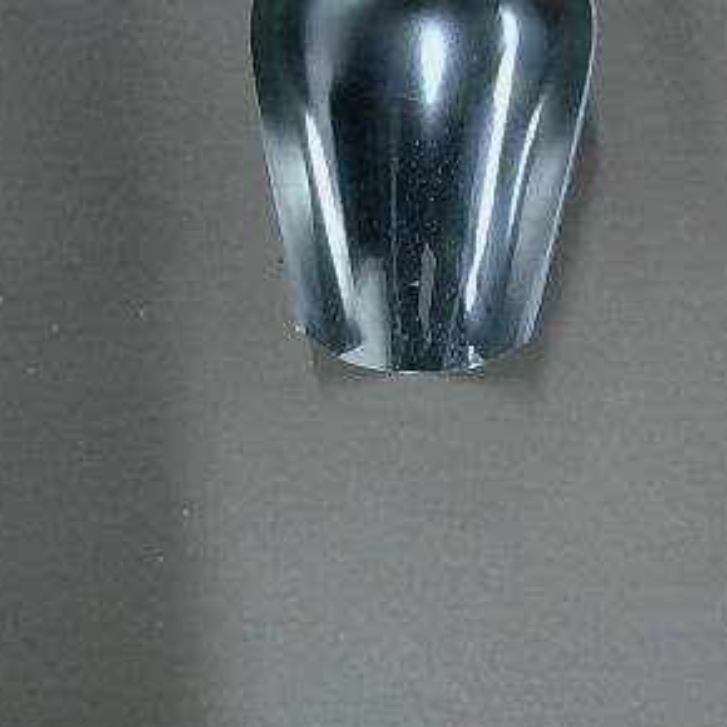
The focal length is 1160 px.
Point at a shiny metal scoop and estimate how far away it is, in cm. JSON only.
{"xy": [424, 1], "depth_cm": 31.8}
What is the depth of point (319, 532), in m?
0.359
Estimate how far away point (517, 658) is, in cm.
36.1
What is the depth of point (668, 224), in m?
0.362
